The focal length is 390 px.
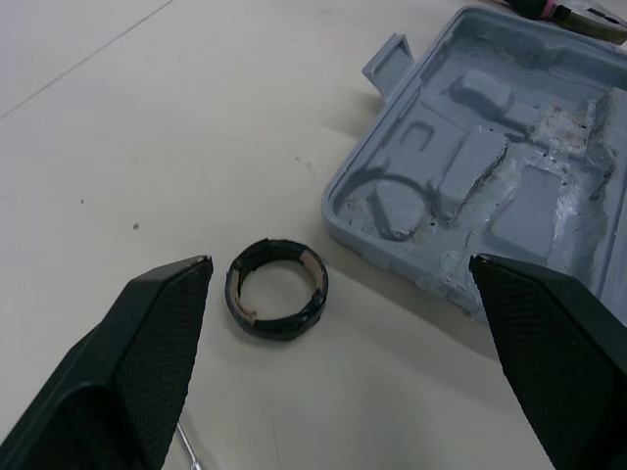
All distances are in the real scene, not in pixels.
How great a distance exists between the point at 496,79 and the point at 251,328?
198 millimetres

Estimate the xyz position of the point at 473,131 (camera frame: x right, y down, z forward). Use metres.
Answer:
(0.081, -0.052, 0.192)

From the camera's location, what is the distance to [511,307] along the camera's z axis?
0.08m

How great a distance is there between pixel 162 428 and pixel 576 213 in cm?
18.7

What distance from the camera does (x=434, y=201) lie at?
0.18 metres

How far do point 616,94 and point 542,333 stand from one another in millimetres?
205

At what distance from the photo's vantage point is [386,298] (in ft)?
0.53

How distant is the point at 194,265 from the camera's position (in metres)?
0.09

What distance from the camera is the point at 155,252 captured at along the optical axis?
0.18 meters

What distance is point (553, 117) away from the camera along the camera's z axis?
0.680 ft

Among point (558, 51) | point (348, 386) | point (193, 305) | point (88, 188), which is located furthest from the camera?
point (558, 51)

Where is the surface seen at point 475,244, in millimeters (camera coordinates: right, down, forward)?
(71, 4, 166)

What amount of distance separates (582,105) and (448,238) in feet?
0.42

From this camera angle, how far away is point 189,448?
13.3 centimetres

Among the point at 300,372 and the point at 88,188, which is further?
the point at 88,188

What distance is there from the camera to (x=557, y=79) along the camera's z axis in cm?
22.6

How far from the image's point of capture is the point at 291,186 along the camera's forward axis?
19.5 centimetres

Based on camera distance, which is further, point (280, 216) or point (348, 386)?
point (280, 216)

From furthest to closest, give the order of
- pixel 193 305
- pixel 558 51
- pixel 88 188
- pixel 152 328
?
pixel 558 51
pixel 88 188
pixel 193 305
pixel 152 328

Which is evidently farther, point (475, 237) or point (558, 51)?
point (558, 51)

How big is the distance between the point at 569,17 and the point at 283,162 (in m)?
0.23

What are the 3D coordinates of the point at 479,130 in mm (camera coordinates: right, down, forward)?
(84, -52, 192)

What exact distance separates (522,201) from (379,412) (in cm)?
11.6
